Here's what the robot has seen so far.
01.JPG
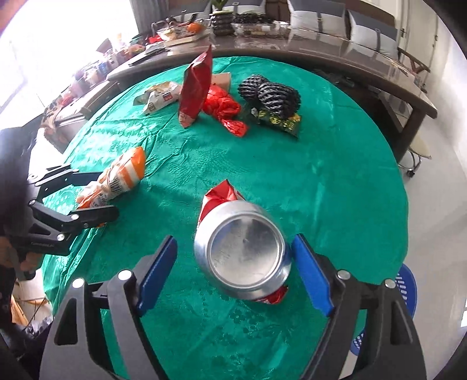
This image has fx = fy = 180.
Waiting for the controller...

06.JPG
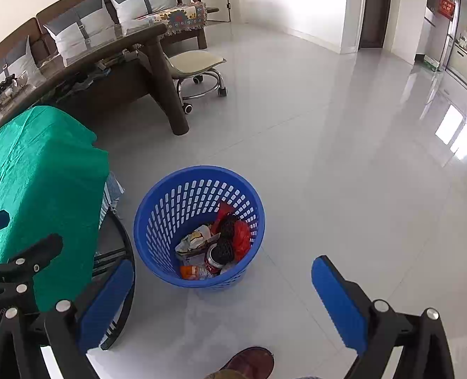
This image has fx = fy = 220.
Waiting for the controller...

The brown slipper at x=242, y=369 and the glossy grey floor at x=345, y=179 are 70 centimetres apart.
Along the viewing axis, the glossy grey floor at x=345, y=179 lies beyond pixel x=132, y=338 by 28 centimetres.
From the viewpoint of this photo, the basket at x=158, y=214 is 47 centimetres away.
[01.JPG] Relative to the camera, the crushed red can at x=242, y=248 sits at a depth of 11 centimetres.
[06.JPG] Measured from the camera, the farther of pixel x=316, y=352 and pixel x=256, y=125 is pixel x=256, y=125.
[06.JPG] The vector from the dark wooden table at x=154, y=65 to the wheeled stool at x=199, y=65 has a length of 28 centimetres.
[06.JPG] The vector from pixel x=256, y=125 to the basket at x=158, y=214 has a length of 62 centimetres.
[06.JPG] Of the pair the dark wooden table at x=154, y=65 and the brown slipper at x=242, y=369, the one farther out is the dark wooden table.
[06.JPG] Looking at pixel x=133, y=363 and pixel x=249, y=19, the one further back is pixel x=249, y=19.
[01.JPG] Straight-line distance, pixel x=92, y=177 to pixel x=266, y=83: 27 centimetres.
